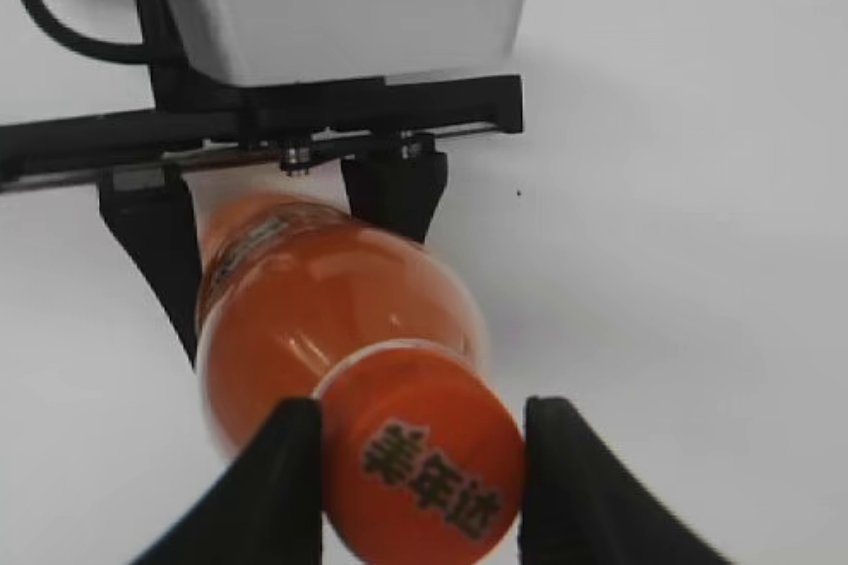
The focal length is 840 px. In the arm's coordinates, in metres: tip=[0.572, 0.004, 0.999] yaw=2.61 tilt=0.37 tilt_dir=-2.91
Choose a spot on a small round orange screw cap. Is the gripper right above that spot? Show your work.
Small round orange screw cap: pixel (425, 481)
Where the gripper would land: (426, 462)
Error right in the picture ≈ -0.003 m
Error up in the picture ≈ 0.001 m
Picture right, in the arm's axes = (cos(yaw), sin(yaw)) = (cos(2.61), sin(2.61)) = (-0.862, 0.507)
Picture up, in the arm's axes = (-sin(yaw), cos(yaw)) = (-0.507, -0.862)
Move = error right × picture right + error up × picture up = -0.003 × (-0.862, 0.507) + 0.001 × (-0.507, -0.862) = (0.002, -0.002) m
Goal = tip + move = (0.572, 0.004) + (0.002, -0.002) = (0.574, 0.002) m
Length of the move = √(0.002² + (-0.002)²) = 0.003 m
Lined up (within 0.02 m)? 0.003 < 0.02, so yes
